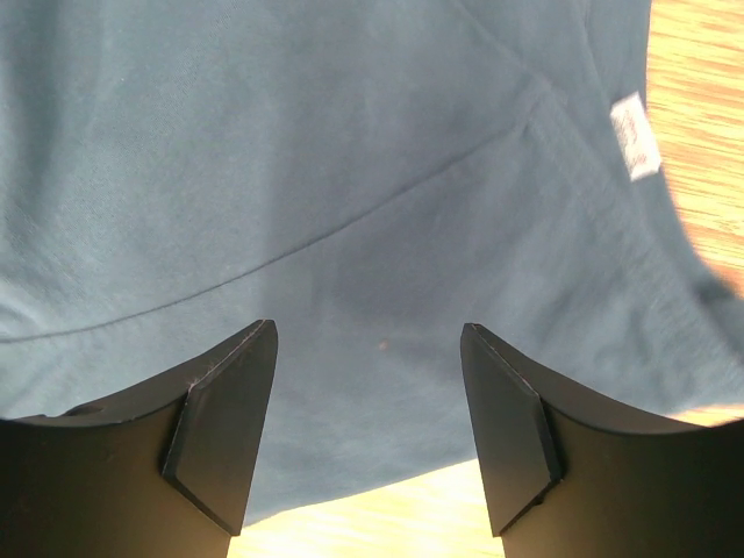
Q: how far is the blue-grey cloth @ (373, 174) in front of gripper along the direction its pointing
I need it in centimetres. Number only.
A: 5.7
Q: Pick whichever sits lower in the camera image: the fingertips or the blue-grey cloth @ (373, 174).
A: the fingertips
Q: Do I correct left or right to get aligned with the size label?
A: right
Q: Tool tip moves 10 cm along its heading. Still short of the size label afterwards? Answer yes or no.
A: no
